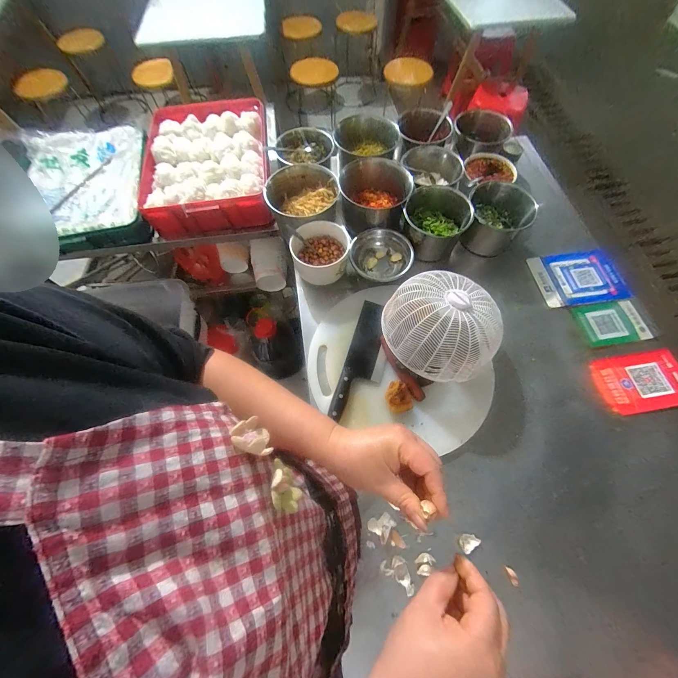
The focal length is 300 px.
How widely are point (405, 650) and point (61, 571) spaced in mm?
248

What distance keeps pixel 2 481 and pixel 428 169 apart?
0.967 m

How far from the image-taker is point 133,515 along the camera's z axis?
15.4cm

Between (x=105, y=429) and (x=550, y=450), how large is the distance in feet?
2.318

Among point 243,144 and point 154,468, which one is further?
point 243,144

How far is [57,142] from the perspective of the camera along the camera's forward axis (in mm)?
1022

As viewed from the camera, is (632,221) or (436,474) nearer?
(436,474)

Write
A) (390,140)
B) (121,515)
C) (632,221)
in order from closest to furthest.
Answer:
(121,515) < (390,140) < (632,221)

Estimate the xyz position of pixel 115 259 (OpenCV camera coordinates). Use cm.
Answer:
(-87.7, -31.2, 118.1)

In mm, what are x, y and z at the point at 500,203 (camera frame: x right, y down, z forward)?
(412, -346, 767)

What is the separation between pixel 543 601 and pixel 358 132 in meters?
1.131

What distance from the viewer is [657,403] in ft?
2.047

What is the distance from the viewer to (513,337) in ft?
2.193

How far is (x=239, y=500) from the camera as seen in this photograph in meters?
0.191

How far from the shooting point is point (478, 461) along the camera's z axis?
1.907 feet

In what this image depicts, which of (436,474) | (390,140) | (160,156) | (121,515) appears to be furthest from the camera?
(160,156)

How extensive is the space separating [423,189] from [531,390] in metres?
0.524

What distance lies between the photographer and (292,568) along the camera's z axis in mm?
216

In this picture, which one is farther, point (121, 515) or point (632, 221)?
point (632, 221)

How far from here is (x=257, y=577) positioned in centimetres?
17.6

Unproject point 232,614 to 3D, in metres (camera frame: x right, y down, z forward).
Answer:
(-0.055, 0.142, 0.156)

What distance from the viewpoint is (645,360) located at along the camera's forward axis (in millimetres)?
660

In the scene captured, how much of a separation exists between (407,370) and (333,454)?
13.03 inches
